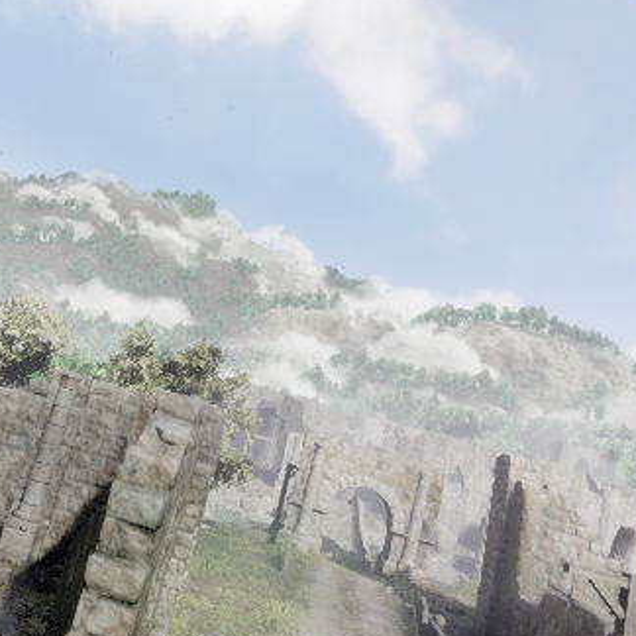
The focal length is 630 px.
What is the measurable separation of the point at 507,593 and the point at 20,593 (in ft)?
56.3

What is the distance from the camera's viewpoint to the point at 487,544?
26216 mm

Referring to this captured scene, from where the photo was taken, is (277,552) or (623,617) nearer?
(623,617)

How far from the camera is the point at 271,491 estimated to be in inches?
2507

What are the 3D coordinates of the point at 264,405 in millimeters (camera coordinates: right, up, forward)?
(-7093, -10679, 74879)

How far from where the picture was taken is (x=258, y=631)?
59.7ft

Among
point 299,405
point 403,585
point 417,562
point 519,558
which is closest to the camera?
point 519,558

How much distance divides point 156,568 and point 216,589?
11.4m

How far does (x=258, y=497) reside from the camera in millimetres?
61071

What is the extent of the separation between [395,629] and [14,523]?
13577 millimetres

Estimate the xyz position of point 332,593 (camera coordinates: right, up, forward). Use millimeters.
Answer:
(332, -10905, 25014)

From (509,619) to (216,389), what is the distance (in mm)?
14259

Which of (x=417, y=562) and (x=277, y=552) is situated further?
(x=417, y=562)

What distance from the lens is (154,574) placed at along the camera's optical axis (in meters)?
10.1

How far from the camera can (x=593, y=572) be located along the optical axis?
13568 millimetres

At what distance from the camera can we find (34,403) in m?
19.6

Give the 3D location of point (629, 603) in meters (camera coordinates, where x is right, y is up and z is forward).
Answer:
(5.95, -5.69, 13.56)

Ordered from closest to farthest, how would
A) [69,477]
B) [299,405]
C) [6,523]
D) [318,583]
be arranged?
[6,523] → [69,477] → [318,583] → [299,405]

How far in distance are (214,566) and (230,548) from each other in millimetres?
4835

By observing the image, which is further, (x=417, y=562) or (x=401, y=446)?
(x=401, y=446)

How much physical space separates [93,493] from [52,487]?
4.35ft

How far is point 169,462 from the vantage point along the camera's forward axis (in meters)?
8.66

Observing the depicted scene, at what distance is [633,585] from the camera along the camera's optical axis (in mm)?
13645
